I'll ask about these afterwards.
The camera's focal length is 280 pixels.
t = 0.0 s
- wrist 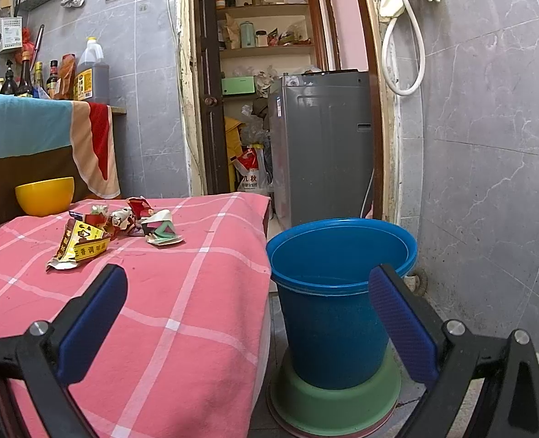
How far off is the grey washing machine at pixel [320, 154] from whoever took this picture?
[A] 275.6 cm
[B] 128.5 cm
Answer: [B] 128.5 cm
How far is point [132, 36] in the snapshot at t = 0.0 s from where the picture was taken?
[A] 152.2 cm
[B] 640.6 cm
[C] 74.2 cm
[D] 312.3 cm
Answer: [C] 74.2 cm
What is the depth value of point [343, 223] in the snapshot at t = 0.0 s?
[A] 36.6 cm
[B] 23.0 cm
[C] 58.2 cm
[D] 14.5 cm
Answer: [C] 58.2 cm
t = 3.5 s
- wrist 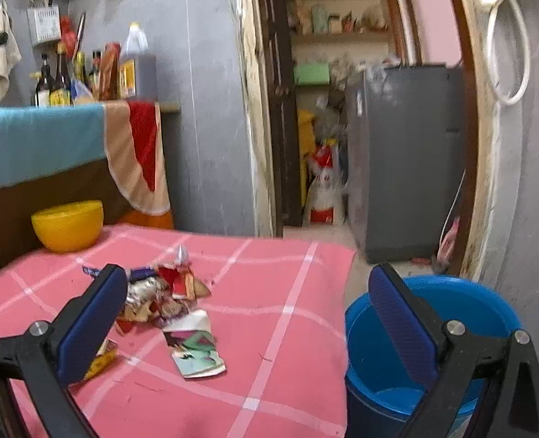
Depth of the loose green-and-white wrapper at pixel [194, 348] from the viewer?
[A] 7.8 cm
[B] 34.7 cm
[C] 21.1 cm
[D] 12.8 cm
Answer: [C] 21.1 cm
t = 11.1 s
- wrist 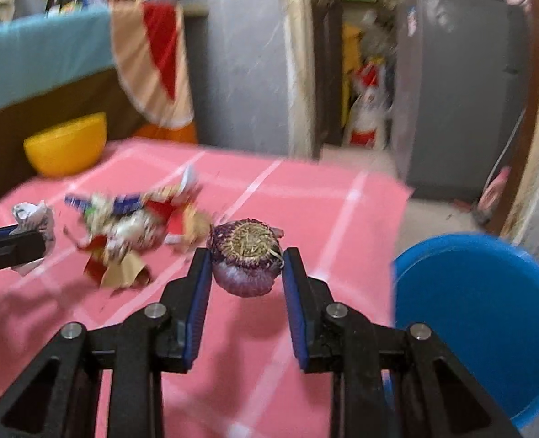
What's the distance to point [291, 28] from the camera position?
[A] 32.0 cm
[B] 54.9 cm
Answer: [B] 54.9 cm
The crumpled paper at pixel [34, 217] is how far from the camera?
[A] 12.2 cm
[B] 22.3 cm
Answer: [A] 12.2 cm
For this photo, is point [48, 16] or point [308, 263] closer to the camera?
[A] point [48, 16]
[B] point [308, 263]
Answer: [B] point [308, 263]
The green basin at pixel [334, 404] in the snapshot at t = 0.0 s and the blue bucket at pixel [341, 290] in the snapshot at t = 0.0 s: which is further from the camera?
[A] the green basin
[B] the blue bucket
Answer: [A] the green basin
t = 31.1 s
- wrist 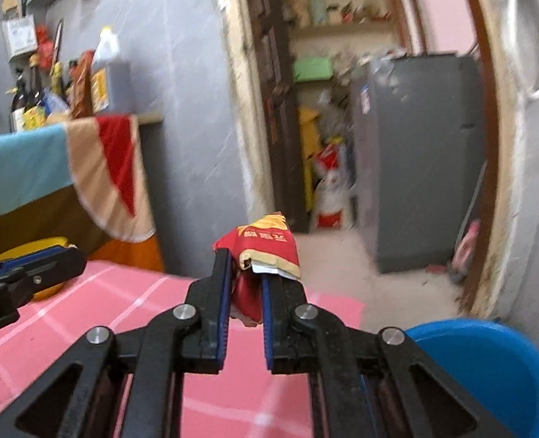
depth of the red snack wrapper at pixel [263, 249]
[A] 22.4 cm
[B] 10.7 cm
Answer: [B] 10.7 cm
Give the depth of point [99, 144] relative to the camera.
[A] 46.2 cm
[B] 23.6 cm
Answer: [A] 46.2 cm
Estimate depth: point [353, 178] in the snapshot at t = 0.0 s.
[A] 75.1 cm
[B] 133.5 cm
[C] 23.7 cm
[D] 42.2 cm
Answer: [B] 133.5 cm
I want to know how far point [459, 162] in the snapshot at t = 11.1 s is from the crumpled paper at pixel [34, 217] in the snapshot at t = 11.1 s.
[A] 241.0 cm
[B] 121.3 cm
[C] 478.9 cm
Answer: [B] 121.3 cm
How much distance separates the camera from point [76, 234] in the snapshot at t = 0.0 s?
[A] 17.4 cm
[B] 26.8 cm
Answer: [B] 26.8 cm
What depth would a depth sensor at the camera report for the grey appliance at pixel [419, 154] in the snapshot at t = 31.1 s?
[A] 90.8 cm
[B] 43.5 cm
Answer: [A] 90.8 cm
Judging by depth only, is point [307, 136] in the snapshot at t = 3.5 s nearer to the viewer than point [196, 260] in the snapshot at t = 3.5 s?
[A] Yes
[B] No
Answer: [B] No
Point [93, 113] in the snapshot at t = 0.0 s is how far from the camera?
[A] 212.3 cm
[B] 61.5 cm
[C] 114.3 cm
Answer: [B] 61.5 cm
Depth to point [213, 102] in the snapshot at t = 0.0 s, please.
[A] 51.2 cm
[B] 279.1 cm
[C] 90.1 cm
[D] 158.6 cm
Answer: [D] 158.6 cm
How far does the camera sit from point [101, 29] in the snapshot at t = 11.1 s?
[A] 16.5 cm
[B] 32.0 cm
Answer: [B] 32.0 cm
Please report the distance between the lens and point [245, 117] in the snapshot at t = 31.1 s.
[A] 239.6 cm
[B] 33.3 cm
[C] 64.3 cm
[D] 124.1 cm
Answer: [C] 64.3 cm
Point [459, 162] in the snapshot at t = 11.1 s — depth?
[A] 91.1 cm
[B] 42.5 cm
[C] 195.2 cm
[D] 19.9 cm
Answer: [A] 91.1 cm
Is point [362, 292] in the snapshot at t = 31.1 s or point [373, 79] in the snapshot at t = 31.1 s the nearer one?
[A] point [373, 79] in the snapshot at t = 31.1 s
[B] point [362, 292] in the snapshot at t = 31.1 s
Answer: [A] point [373, 79] in the snapshot at t = 31.1 s
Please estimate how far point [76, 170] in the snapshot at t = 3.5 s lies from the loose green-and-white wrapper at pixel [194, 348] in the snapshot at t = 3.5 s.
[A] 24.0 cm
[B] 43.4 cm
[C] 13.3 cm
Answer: [B] 43.4 cm
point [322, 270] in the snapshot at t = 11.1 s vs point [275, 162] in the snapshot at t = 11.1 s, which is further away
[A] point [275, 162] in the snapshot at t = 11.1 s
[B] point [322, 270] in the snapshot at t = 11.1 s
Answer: [A] point [275, 162] in the snapshot at t = 11.1 s
